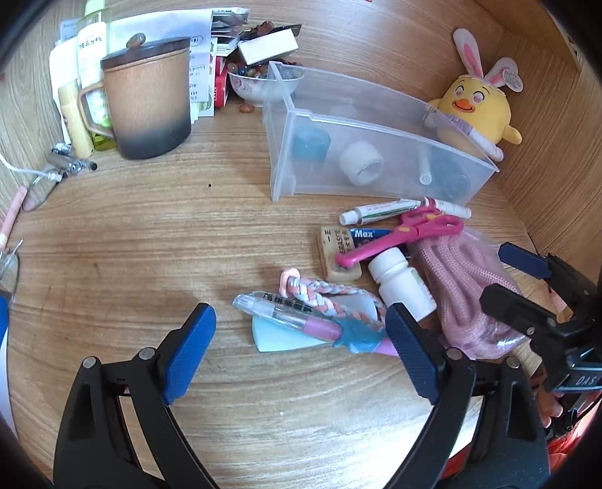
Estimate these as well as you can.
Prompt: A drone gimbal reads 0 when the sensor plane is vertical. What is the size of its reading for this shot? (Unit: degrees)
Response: 53

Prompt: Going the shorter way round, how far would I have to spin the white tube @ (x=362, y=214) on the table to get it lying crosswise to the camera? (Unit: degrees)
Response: 23

